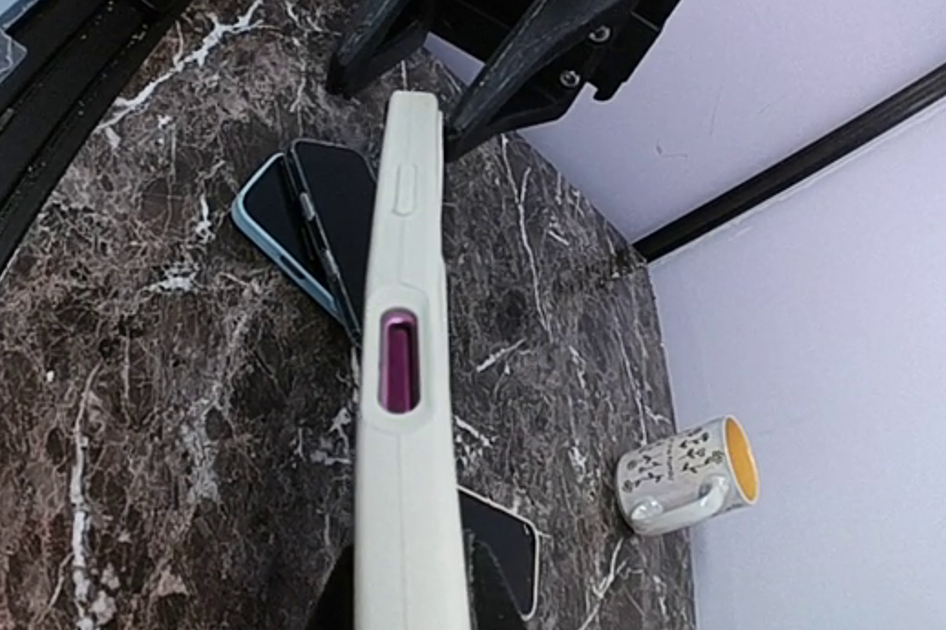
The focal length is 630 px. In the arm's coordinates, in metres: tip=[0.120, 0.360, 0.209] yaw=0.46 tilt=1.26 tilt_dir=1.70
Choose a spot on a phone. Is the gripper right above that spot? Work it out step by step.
Phone: pixel (508, 534)
Where the gripper would land: (64, 593)
Offset right in the picture ≈ 0.277 m
Offset up in the picture ≈ 0.080 m
Picture right, in the arm's axes = (cos(yaw), sin(yaw)) = (cos(0.46), sin(0.46)) = (0.896, 0.444)
Picture up, in the arm's axes = (-sin(yaw), cos(yaw)) = (-0.444, 0.896)
Move = offset right × picture right + offset up × picture up = 0.277 × (0.896, 0.444) + 0.080 × (-0.444, 0.896) = (0.213, 0.195) m
Target = tip + move = (0.120, 0.360) + (0.213, 0.195) = (0.333, 0.555) m
Length of the move = √(0.213² + 0.195²) = 0.289 m
Lined up (within 0.02 m)? 0.289 ≥ 0.02, so no
